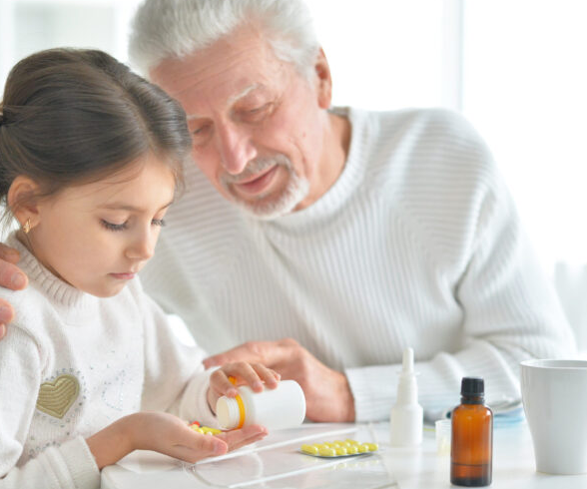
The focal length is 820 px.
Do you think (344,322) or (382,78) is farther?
(382,78)

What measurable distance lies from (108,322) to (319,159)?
664 mm

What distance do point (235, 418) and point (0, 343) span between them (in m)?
0.32

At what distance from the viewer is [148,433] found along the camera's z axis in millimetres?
1090

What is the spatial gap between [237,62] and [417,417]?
0.72 metres

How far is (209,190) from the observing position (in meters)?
1.83

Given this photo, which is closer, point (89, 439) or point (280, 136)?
point (89, 439)

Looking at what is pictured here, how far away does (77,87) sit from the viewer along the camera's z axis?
108cm

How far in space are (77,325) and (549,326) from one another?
91 cm

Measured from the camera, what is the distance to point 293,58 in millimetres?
1618

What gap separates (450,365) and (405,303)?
22 centimetres

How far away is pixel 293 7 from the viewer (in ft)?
5.28

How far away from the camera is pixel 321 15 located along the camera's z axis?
3.92 meters

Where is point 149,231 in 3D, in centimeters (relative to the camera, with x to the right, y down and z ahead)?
(-20, -2, 112)

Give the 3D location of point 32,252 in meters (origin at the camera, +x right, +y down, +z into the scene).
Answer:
(-0.37, 0.01, 1.16)

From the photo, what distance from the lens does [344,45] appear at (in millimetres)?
3925

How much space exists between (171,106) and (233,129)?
0.32 meters

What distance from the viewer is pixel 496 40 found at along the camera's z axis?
3.59 meters

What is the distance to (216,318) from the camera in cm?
186

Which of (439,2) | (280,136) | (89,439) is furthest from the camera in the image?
(439,2)

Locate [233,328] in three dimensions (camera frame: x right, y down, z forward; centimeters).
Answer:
(-14, 19, 185)

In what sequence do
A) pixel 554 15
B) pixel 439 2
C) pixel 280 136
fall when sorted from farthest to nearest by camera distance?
pixel 439 2, pixel 554 15, pixel 280 136
